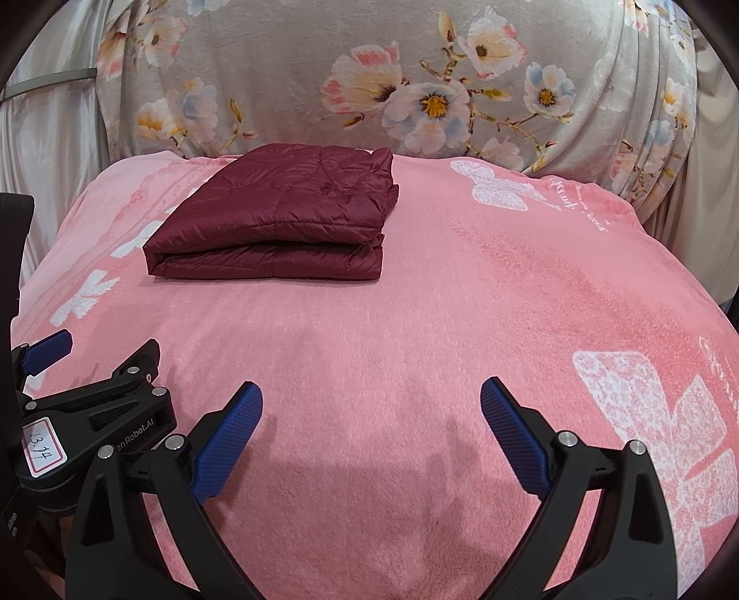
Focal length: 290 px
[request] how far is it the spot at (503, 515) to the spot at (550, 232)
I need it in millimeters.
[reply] 399
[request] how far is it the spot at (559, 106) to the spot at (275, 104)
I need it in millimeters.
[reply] 703
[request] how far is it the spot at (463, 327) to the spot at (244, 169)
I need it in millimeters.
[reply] 326
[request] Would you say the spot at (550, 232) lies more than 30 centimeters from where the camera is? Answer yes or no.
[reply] Yes.
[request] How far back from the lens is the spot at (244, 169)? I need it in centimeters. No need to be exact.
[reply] 32
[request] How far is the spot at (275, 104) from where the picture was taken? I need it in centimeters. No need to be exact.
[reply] 52
